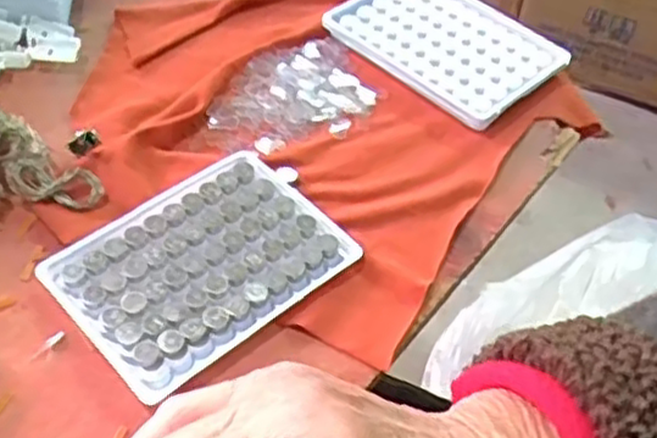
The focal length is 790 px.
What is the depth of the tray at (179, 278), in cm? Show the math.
Endpoints: (90, 342), (299, 191)
Real span ≈ 12.6 cm
Span in the image = √((299 - 90)² + (342 - 191)²) = 258 px
Distance = focal length · real span / span in the image = 790 · 12.6 / 258 = 38.6 cm
